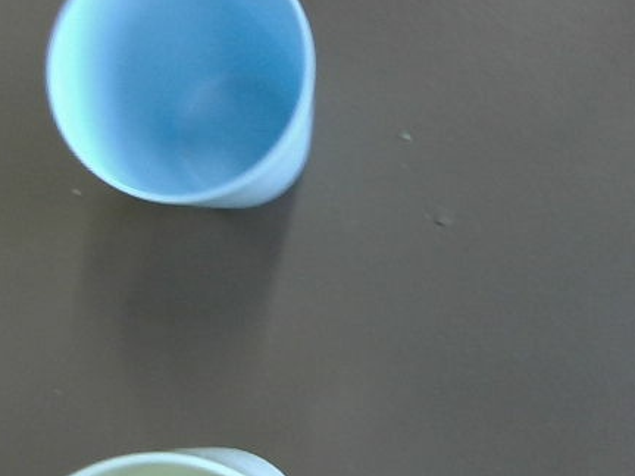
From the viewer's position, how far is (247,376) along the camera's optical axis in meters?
0.26

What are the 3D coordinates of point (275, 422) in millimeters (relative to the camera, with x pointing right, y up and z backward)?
(-16, -70, -258)

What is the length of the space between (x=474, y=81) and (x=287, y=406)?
0.469 feet

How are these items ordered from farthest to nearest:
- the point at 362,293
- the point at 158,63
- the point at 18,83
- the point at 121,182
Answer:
the point at 18,83 → the point at 362,293 → the point at 158,63 → the point at 121,182

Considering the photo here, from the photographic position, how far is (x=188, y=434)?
26.1 centimetres

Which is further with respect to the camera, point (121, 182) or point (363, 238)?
point (363, 238)

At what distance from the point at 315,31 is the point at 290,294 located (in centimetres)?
10.6

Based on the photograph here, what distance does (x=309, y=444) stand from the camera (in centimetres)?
25.6

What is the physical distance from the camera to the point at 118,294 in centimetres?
26.9

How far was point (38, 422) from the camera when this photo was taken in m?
0.27

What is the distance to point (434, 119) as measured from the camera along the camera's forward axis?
0.27 metres

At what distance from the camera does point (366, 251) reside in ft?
0.86

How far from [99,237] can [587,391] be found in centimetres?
19.4

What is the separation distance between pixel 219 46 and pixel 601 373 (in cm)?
18.2

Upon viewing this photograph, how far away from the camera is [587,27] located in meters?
0.26

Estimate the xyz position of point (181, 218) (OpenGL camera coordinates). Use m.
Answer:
(-0.055, 0.008, -0.270)

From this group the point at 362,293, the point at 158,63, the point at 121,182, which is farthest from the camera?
the point at 362,293

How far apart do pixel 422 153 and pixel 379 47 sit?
4.6 centimetres

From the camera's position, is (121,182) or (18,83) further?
(18,83)

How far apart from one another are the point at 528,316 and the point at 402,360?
48mm

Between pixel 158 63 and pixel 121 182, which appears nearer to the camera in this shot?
pixel 121 182

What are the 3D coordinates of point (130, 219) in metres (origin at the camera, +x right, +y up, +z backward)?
(-0.076, 0.007, -0.272)

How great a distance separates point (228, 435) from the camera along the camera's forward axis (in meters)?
0.26
